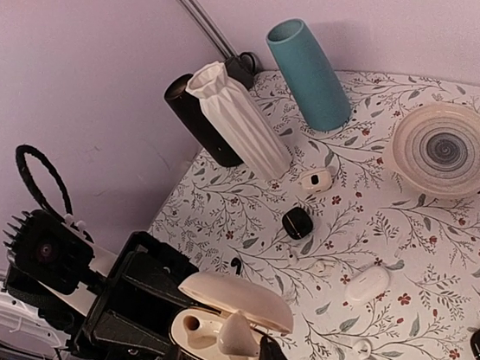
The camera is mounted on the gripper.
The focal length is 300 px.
Which sideways error, left or right from the camera's view, does the teal vase have when the gripper is the reference?
right
Consider two claims. First: the lid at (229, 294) is farther from the lens than the teal vase. Second: the teal vase is farther from the lens than the lid. Which one is correct, the first claim or the second claim?
the second claim
Suppose each object is pasted where the other one was. Is the teal vase now to the right or left of the lid?
left
Which of the teal vase or the lid could a straight wire from the camera reach using the shorter length?
the lid
